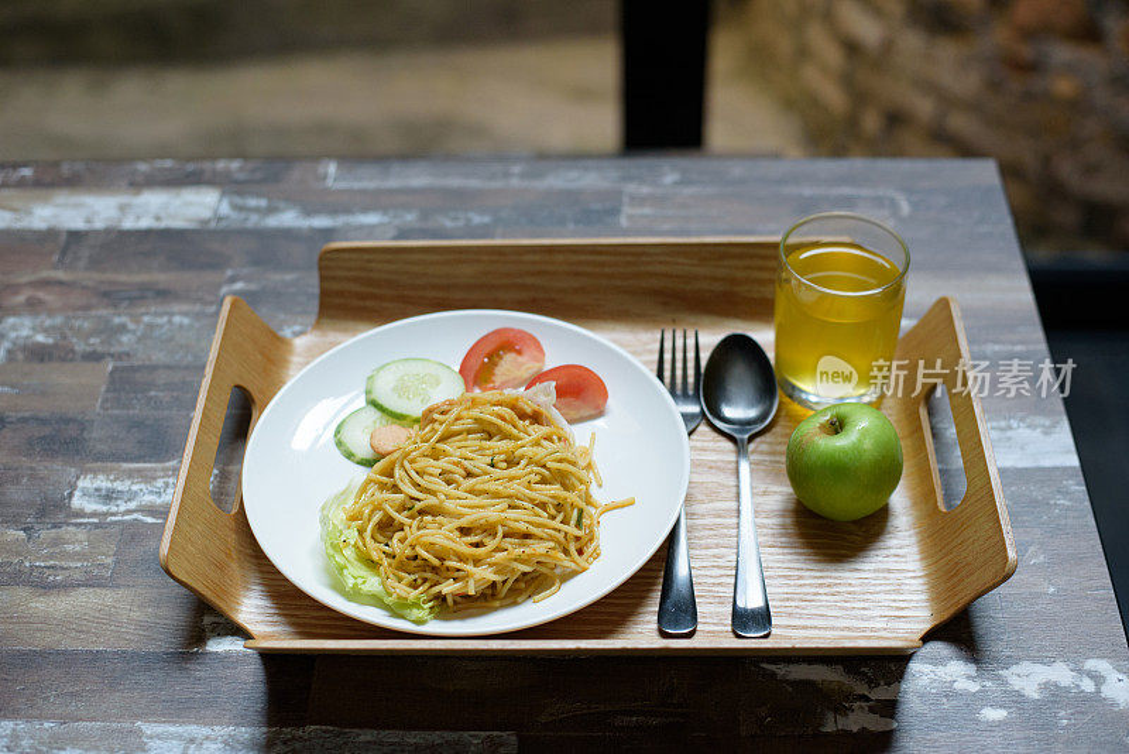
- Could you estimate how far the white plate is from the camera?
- 31.9 in or so.
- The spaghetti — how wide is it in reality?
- roughly 5.4 in
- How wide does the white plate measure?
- That'd be about 9.5 in.
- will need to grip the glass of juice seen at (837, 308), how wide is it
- Probably around 2.8 in.
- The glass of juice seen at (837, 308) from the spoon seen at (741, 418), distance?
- I'd say 3.3 in.
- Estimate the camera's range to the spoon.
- Depth: 32.9 in.
